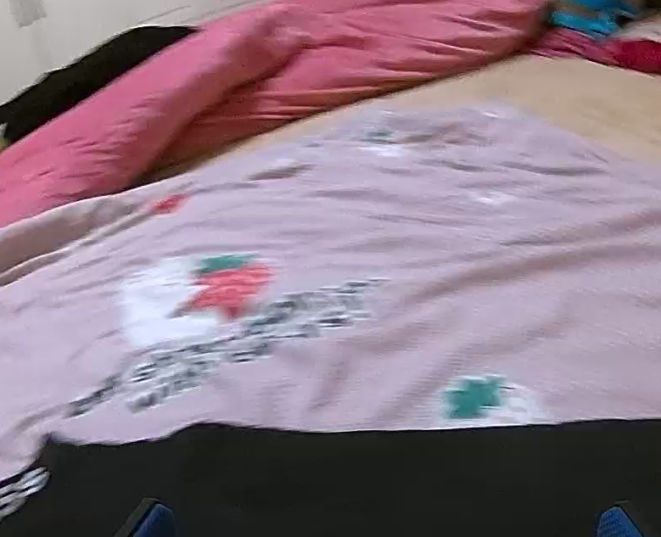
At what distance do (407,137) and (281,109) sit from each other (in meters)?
0.33

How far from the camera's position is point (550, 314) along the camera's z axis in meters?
0.30

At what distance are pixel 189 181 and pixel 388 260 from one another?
0.40 m

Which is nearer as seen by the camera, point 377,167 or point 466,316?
point 466,316

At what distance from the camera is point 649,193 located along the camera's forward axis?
15.14 inches

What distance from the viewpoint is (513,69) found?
95.9cm

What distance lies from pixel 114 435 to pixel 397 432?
0.630ft

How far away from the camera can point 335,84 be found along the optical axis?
89.6 centimetres

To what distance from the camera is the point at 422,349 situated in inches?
12.17

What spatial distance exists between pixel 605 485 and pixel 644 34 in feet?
3.40

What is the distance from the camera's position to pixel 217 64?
819 millimetres

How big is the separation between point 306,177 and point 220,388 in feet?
1.07

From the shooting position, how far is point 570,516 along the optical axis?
189 mm

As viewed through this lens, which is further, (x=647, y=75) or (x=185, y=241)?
(x=647, y=75)

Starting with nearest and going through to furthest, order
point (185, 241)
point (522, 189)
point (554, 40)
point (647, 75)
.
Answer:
point (522, 189)
point (185, 241)
point (647, 75)
point (554, 40)

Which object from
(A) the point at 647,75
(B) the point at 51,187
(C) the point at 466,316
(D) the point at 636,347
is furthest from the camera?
(A) the point at 647,75

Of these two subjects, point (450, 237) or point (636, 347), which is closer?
point (636, 347)

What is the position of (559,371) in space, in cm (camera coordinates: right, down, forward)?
(12.8, 5.5, 26.7)

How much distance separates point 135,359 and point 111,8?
7.736ft

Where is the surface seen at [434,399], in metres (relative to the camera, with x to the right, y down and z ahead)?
(0.057, 0.072, 0.276)

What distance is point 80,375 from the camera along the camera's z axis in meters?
0.39

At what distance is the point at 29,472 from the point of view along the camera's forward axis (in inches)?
11.64

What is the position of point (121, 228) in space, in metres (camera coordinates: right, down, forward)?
(-0.265, -0.058, 0.627)
